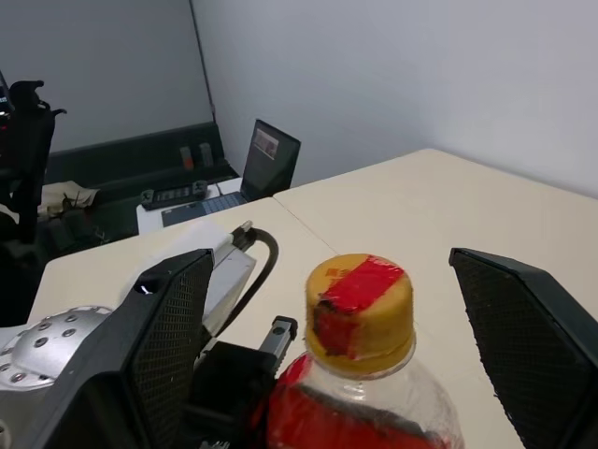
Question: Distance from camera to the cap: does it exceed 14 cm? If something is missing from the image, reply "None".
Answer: no

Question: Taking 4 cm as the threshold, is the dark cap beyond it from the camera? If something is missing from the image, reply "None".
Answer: None

